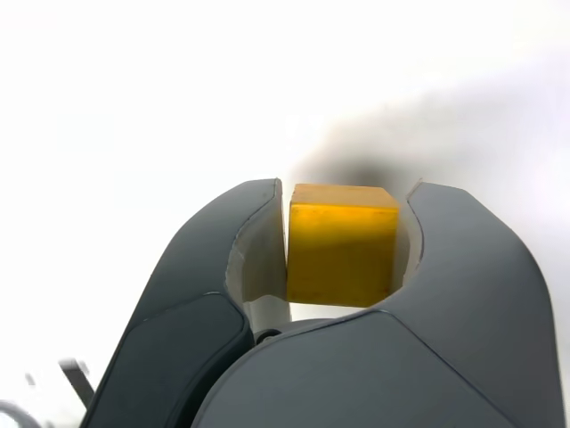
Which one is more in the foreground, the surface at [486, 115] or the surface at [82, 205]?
surface at [486, 115]
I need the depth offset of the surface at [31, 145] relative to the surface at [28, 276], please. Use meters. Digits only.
-0.041
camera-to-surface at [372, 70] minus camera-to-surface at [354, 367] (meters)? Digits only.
0.183
